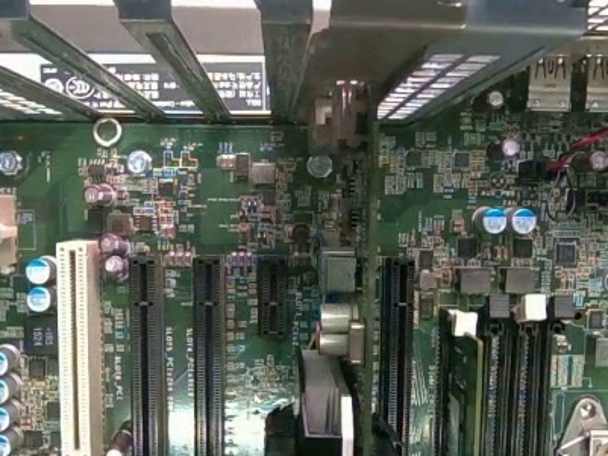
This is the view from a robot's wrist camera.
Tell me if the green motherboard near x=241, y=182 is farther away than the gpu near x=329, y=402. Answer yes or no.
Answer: yes
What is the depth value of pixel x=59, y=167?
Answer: about 19.3 centimetres
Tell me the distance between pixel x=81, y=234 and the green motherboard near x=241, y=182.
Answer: about 5.5 centimetres
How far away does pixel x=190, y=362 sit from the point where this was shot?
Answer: about 19.7 centimetres
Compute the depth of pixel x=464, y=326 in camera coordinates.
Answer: about 18.1 centimetres
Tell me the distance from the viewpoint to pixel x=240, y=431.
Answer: about 19.9 centimetres
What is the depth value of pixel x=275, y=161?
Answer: about 19.6 centimetres
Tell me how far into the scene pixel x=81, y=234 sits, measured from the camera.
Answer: about 19.5 centimetres
